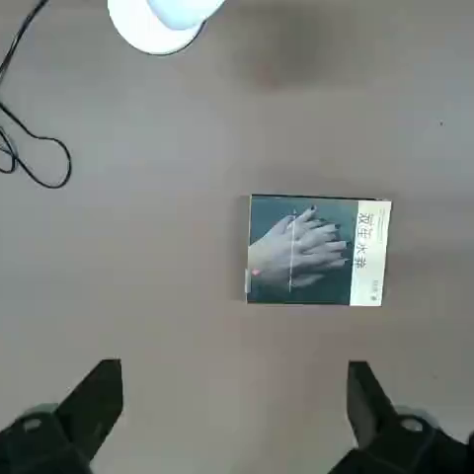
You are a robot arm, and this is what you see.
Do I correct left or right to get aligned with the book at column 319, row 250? right
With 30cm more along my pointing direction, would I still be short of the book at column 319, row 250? Yes
